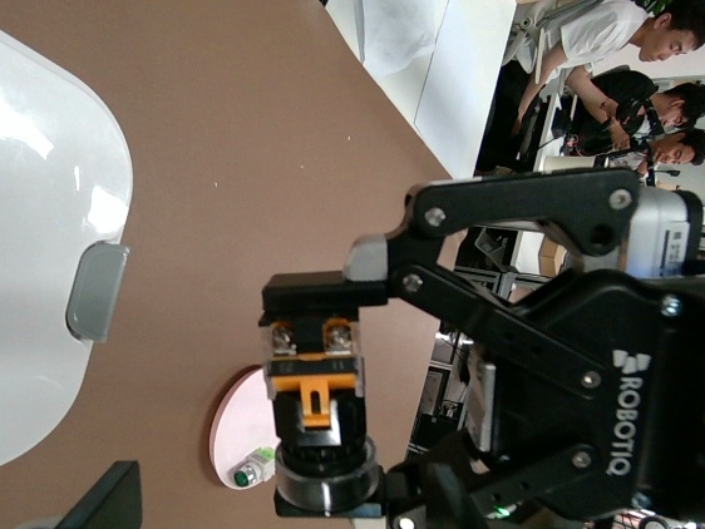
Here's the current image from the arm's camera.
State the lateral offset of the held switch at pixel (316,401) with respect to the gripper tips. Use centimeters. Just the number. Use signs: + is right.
1.1
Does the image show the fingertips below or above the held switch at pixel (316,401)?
below
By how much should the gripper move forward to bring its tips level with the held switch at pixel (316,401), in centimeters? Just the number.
1.2
